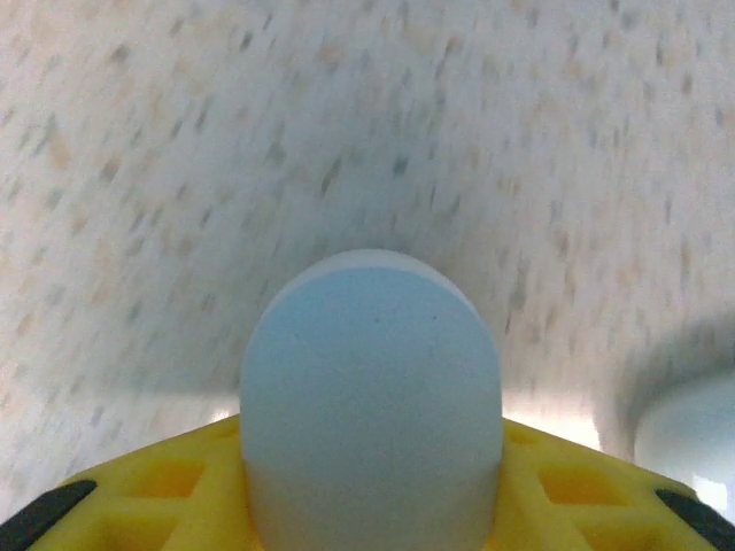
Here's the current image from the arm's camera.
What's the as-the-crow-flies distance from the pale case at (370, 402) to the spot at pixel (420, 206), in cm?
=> ~4.7 cm
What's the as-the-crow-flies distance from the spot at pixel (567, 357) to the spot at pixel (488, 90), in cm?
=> ~6.2 cm
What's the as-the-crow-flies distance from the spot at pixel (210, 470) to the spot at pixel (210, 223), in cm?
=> ~5.2 cm
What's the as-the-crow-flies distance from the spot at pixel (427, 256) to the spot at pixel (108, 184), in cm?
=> ~7.0 cm
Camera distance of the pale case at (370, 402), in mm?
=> It's roughly 64 mm from the lens.
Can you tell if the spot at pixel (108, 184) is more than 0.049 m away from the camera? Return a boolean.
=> True
